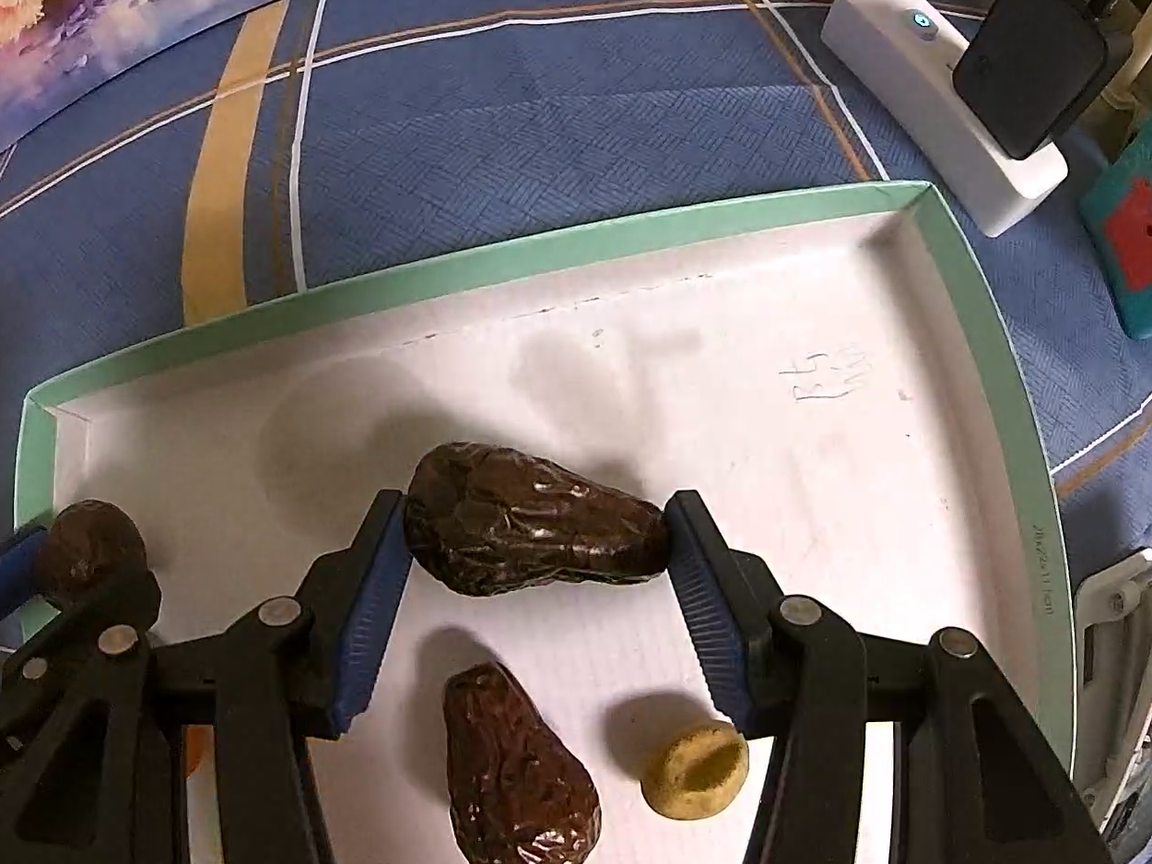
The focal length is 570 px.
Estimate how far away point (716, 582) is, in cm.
8.2
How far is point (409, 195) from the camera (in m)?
0.17
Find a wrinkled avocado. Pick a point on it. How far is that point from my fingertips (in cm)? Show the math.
Where the fingertips would meet: pixel (538, 513), depth ≈ 12.9 cm
Wrinkled avocado: pixel (533, 520), depth ≈ 10.2 cm
Forward = object depth - fingertip depth = 10.2 - 12.9 = -2.7 cm
Right of the fingertips ≈ -0.1 cm
Down from the fingertips ≈ -0.6 cm
Distance = √(forward² + right² + down²) = √((-2.7)² + (-0.1)² + (-0.6)²) = 2.8 cm
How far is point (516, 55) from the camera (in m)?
0.19
